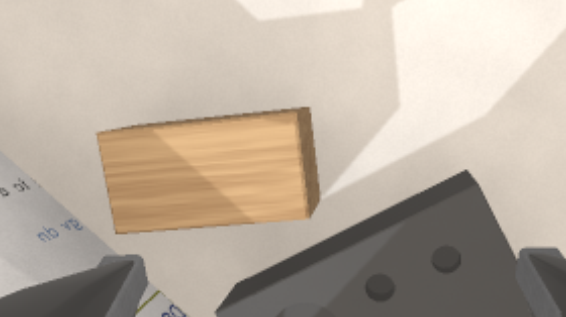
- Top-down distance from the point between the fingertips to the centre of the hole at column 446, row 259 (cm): 3
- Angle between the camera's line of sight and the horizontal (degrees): 75
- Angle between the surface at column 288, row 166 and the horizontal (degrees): 1
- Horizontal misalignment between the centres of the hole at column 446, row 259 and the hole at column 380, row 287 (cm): 2
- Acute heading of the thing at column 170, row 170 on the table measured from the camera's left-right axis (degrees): 7
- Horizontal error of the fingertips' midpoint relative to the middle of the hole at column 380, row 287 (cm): 2
